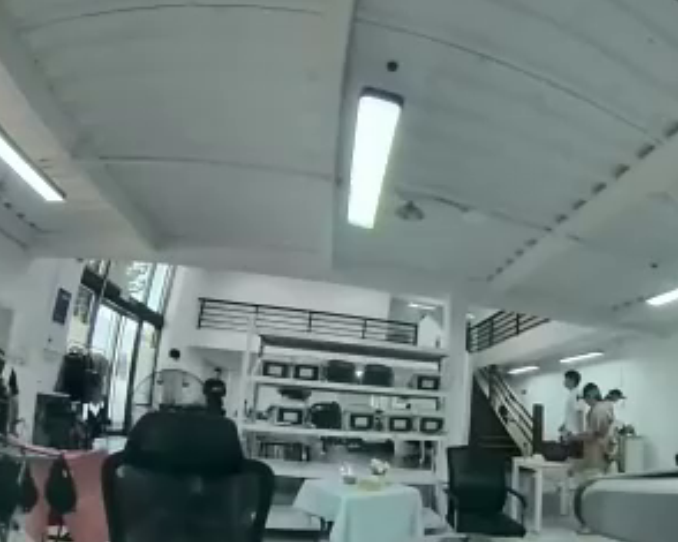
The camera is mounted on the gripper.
**Question:** So how far away from us is the spot at pixel 190,192 in this picture, in m? Answer in JSON.
**Answer:** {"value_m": 3.2}

**Question:** Which object has the greater depth, the spot at pixel 469,194 or the spot at pixel 563,157? Answer in JSON.
**Answer:** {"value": "spot at pixel 469,194"}

**Question:** Checking: how far is the spot at pixel 582,213 from my camera right now, in m? Answer in JSON.
**Answer:** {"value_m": 2.3}

**Question:** Work out how far the spot at pixel 469,194 is from the spot at pixel 582,213. [m] Answer in JSON.
**Answer:** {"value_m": 0.9}

**Question:** What distance is the spot at pixel 234,151 from the camera at, in m? Answer in JSON.
**Answer:** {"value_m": 2.6}

**Question:** Is the spot at pixel 552,238 nearer to the camera than the spot at pixel 582,271, or the other way round? Answer in JSON.
**Answer:** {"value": "spot at pixel 552,238"}

